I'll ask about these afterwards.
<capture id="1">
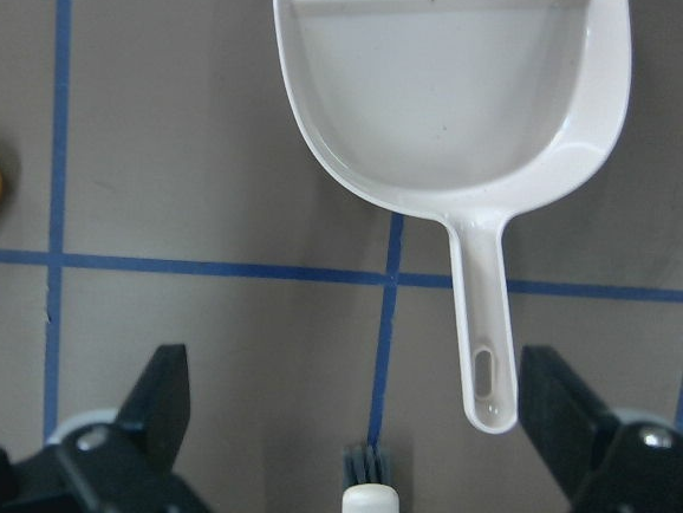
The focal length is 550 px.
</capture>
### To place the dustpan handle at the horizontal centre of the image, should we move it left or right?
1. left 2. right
1

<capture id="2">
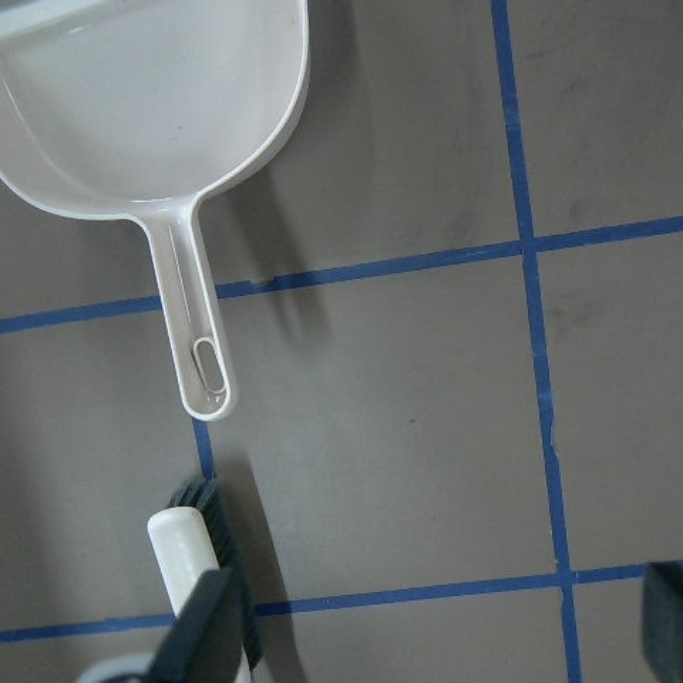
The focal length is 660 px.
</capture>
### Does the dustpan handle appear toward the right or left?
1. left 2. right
1

